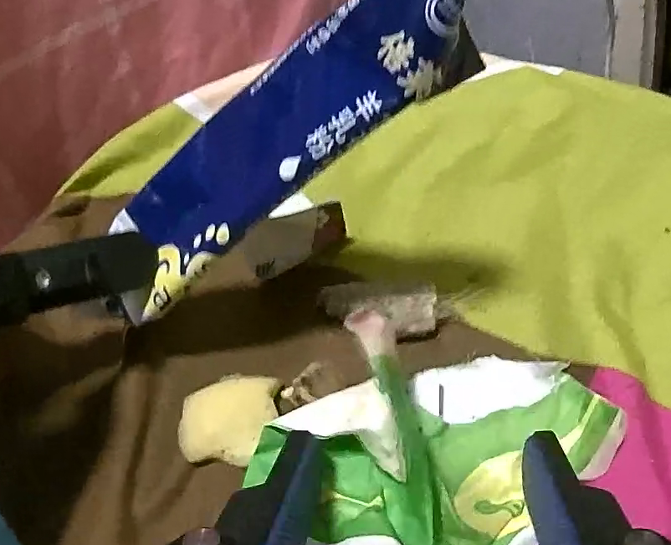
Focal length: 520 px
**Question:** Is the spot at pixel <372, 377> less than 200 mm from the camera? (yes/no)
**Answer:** Yes

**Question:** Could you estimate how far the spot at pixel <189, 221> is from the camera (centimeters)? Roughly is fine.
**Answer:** 14 cm

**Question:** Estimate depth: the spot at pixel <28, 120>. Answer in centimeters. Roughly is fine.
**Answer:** 27 cm

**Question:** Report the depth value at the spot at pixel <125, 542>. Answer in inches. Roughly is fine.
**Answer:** 5 in

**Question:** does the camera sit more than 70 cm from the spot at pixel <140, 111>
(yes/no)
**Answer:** No

